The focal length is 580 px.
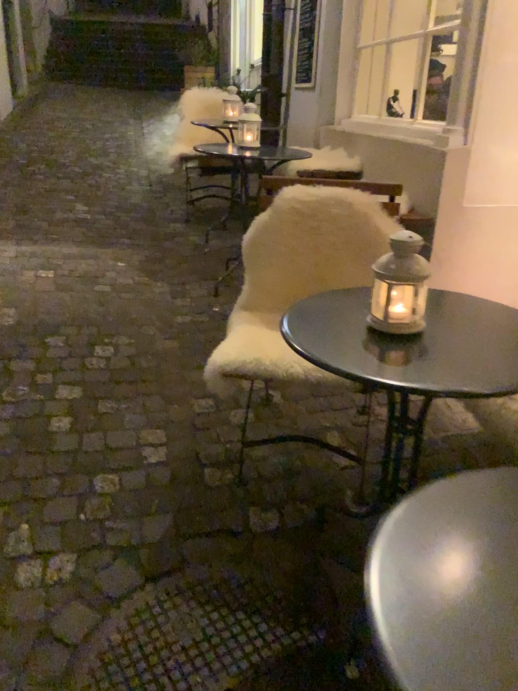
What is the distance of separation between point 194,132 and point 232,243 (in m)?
1.09

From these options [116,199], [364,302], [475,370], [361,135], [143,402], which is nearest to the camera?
[475,370]

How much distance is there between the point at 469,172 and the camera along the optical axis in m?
2.56

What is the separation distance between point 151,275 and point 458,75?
6.16ft

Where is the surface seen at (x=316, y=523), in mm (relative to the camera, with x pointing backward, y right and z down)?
(-1734, 174, 560)

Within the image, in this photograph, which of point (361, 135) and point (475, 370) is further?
point (361, 135)

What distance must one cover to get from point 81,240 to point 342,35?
226cm

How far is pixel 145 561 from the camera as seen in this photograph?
63.0 inches

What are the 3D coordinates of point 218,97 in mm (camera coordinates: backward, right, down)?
(-4039, -277, -1690)

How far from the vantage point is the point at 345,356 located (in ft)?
3.60

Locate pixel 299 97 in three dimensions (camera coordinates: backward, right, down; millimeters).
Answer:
(-4438, 320, -1856)

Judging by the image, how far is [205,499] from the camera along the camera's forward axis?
5.96 feet

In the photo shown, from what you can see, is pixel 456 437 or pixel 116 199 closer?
pixel 456 437

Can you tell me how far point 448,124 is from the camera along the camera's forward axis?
257 centimetres

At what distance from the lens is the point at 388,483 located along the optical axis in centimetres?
150

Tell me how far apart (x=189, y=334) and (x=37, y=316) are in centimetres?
74

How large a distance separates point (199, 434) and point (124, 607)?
72 centimetres

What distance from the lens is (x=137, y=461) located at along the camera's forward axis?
1.95m

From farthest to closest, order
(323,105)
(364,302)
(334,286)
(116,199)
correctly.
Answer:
(116,199)
(323,105)
(334,286)
(364,302)

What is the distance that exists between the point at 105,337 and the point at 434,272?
1.57m

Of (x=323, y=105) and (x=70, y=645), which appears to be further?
(x=323, y=105)

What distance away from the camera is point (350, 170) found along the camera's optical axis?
3010mm

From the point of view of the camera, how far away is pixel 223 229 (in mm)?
4094
